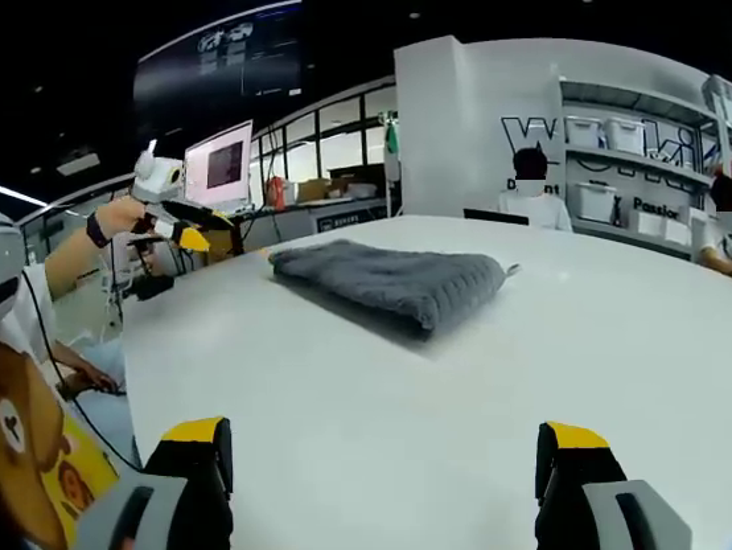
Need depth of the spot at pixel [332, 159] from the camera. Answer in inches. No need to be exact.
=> approx. 165 in
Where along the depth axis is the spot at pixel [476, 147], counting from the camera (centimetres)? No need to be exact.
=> approx. 231 cm
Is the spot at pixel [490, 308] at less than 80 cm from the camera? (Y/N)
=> Y
